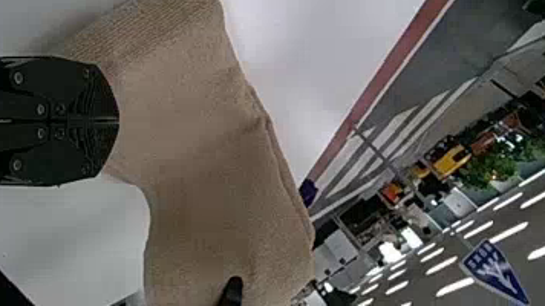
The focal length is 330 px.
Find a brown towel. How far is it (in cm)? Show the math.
Position in the image: (196, 152)
Endpoints: (118, 177), (270, 123)
Size in pixels = sqrt((270 - 118)^2 + (177 - 123)^2) = 161 px
Physical size ≈ 16.3 cm
Depth = focal length * physical size / size in pixels = 330 * 16.3 / 161 = 33.4 cm
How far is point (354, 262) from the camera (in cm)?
793.2
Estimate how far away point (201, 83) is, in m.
0.28
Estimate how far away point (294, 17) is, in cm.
33.7
